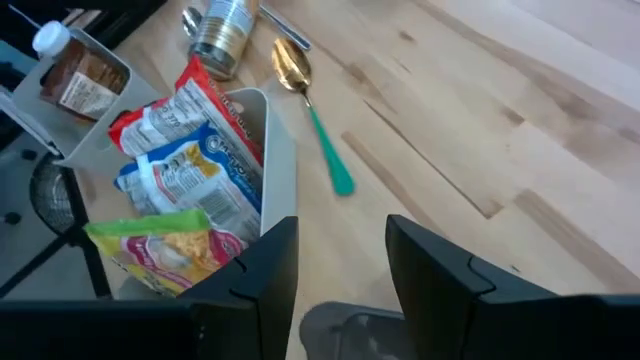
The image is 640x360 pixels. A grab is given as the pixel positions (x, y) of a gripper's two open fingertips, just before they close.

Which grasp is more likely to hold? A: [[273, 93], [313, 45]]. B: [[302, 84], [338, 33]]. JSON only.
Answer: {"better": "A", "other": "slips"}

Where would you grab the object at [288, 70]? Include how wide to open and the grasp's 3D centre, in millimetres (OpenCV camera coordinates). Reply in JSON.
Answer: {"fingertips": [[271, 80], [316, 57]], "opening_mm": 60, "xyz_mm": [-29, -127, 384]}

